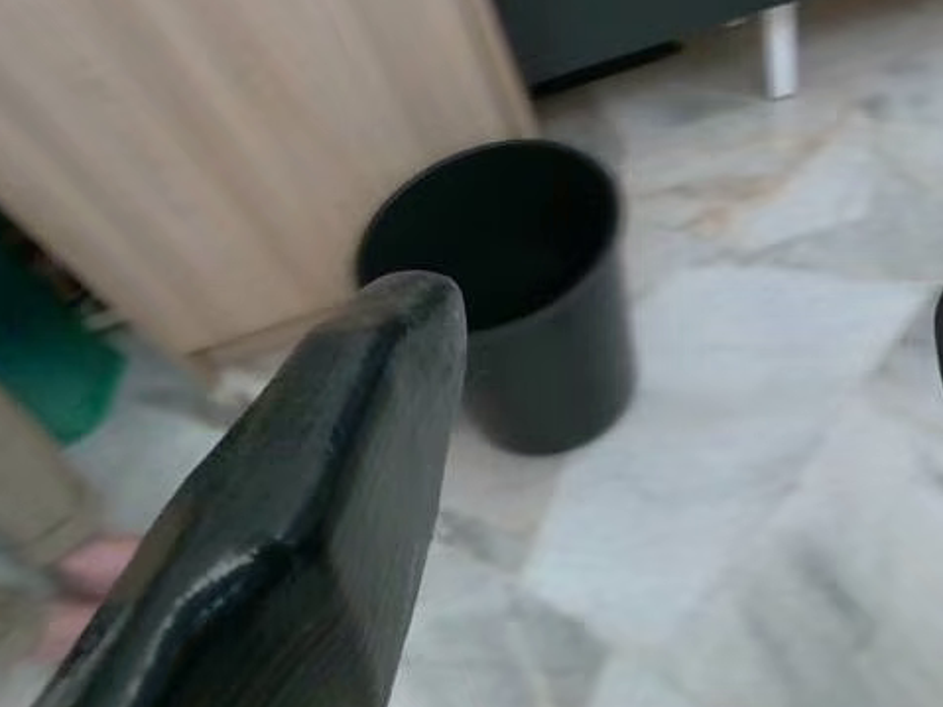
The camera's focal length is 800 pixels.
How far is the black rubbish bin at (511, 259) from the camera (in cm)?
90.0
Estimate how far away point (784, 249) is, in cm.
107.2
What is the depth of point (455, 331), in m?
0.096
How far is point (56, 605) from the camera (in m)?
0.909
